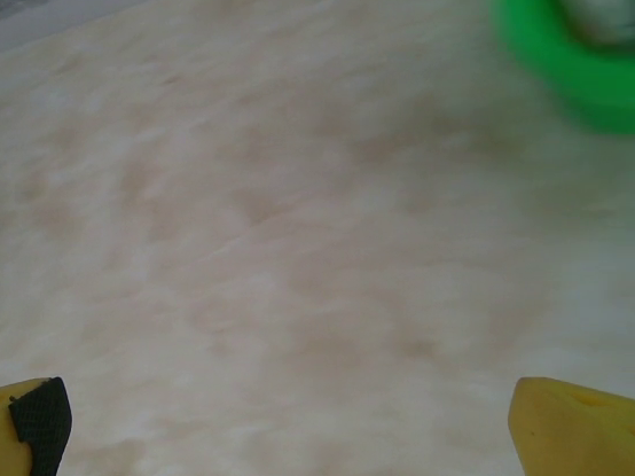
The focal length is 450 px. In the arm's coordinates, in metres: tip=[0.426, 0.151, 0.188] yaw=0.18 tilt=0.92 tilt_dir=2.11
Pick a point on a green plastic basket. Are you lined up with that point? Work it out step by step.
Green plastic basket: at (605, 88)
Where the gripper would land, going straight down: (424, 407)
Error right in the image: about 0.096 m
Error up in the image: about 0.113 m
Image right, in the arm's axes = (cos(yaw), sin(yaw)) = (cos(0.18), sin(0.18)) = (0.984, 0.179)
Image up, in the arm's axes = (-sin(yaw), cos(yaw)) = (-0.179, 0.984)
Move = error right * image right + error up * image up = 0.096 * (0.984, 0.179) + 0.113 * (-0.179, 0.984) = (0.074, 0.128) m
Target = tip + move = (0.426, 0.151) + (0.074, 0.128) = (0.500, 0.279) m
Distance to move = sqrt(0.074^2 + 0.128^2) = 0.148 m
Lined up (within 0.02 m)? 0.148 >= 0.02, so no
